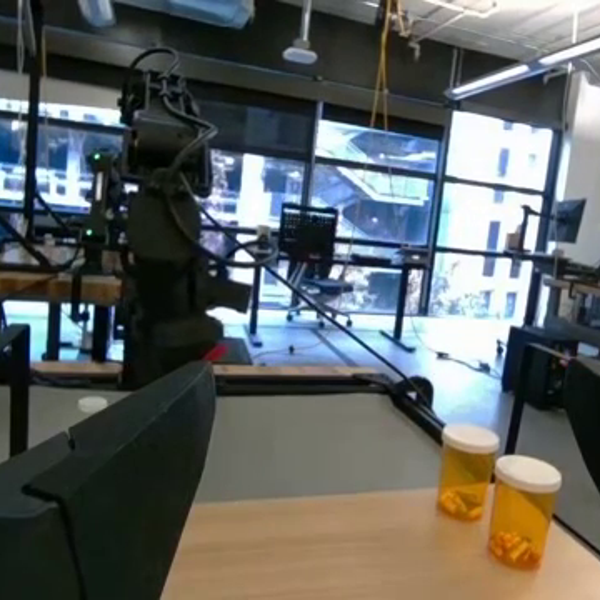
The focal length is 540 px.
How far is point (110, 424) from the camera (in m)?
0.08
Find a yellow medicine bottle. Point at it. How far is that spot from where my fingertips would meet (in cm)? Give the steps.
Where the fingertips would meet: at (405, 392), depth ≈ 10.9 cm
Yellow medicine bottle: at (472, 442), depth ≈ 42.8 cm
Forward = object depth - fingertip depth = 42.8 - 10.9 = 31.9 cm
Right of the fingertips ≈ 8.4 cm
Down from the fingertips ≈ 9.4 cm
Total distance = √(forward² + right² + down²) = √(31.9² + 8.4² + 9.4²) = 34.3 cm
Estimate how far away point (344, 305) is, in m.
4.20
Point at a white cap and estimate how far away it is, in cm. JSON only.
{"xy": [527, 474], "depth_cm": 38.8}
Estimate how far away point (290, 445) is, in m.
0.60
